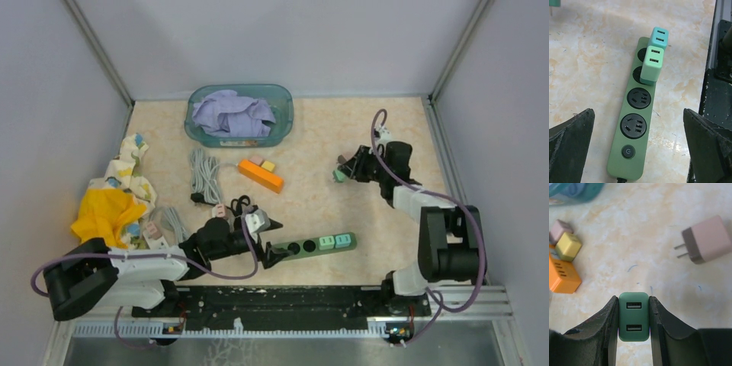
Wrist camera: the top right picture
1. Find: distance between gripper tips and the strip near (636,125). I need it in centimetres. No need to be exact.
8
